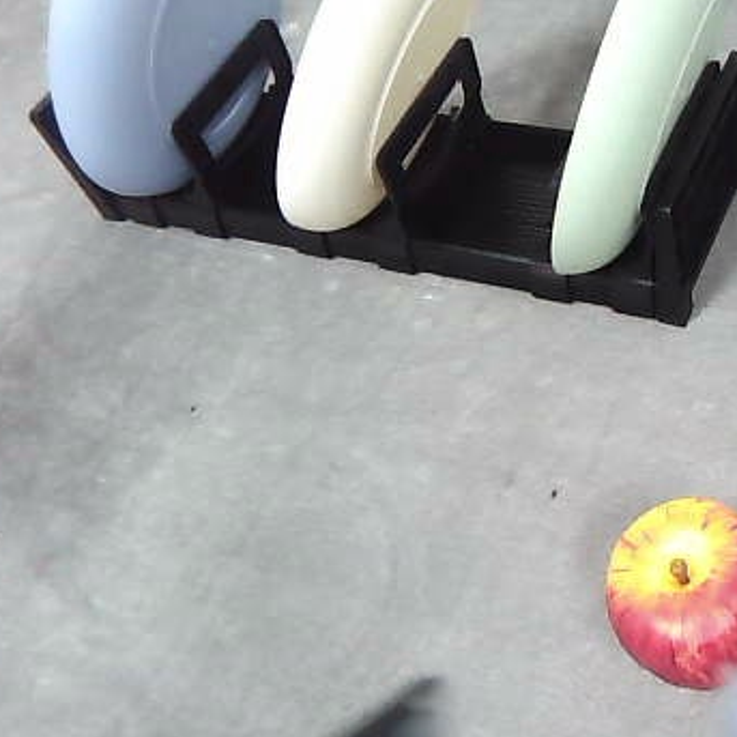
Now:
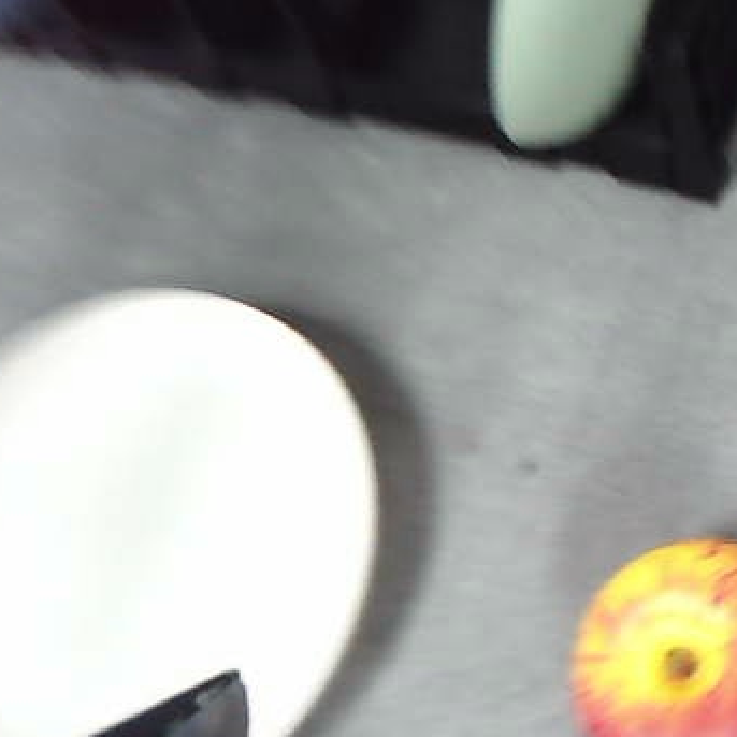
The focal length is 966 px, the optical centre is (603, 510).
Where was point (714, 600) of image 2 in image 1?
[702, 526]
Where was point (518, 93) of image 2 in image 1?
[568, 228]
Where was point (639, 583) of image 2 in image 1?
[650, 521]
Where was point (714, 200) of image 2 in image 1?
[683, 323]
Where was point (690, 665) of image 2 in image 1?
[686, 569]
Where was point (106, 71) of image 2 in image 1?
[226, 240]
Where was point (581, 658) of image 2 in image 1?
[609, 575]
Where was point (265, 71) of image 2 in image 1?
[359, 238]
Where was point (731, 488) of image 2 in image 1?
hidden
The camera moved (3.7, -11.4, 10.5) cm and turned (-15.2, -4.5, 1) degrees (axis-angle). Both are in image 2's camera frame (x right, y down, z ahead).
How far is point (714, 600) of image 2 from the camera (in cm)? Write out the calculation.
Same point in image 1: (702, 526)
Lens distortion: small
With the camera's turn undone = (702, 526) rotated by (15.2, 4.5, -1) degrees = (782, 261)
Shift in y = 261 - 600 = -339 px
Pixels from centre = 261 - 510 = -249 px
Depth = (focal length × move down - pixels from centre × move ahead) / shift = (966 × (-11.4) - (-249) × 10.5) / (-339) = (-11012.4 - (-2614.5)) / (-339) = -8397.9 / (-339) = 24.8 cm
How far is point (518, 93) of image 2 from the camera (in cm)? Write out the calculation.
Same point in image 1: (568, 228)
Lens distortion: small
With the camera's turn undone = (568, 228) rotated by (15.2, 4.5, -1) degrees = (637, -81)
Shift in y = -81 - 93 = -174 px
Pixels from centre = -81 - 510 = -591 px
Depth = (focal length × move down - pixels from centre × move ahead) / shift = (966 × (-11.4) - (-591) × 10.5) / (-174) = (-11012.4 - (-6205.5)) / (-174) = -4806.9 / (-174) = 27.6 cm
